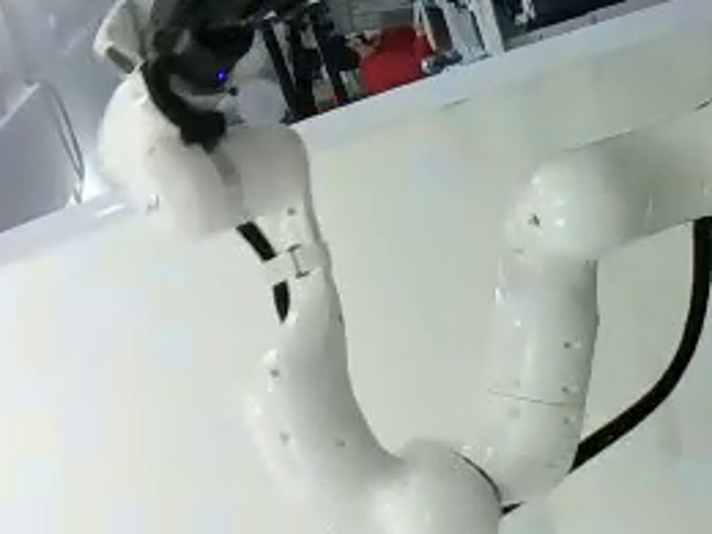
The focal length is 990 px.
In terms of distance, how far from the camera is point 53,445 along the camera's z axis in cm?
213.4

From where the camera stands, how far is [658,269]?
6.722 ft

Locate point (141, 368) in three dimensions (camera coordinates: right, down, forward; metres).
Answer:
(-0.460, 0.213, 2.075)

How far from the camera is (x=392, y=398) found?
2136mm

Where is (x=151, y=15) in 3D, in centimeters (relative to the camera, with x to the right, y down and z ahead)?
(-19.4, -23.2, 89.5)

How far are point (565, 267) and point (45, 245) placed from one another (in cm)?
140.5

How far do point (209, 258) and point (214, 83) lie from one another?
1.127m

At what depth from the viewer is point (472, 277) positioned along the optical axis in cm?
203.6

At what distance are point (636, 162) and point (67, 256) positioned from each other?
1.381 meters

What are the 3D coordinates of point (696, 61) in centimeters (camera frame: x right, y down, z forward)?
(67.6, -41.6, 188.0)

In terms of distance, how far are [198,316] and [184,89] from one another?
1.188m

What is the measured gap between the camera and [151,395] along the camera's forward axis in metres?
2.102

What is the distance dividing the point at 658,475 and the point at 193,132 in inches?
68.26

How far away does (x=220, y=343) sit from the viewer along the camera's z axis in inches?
81.14

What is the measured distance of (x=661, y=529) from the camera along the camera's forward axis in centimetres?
235.3

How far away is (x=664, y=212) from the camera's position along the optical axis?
0.915 meters

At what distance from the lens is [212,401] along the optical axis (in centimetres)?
211.1
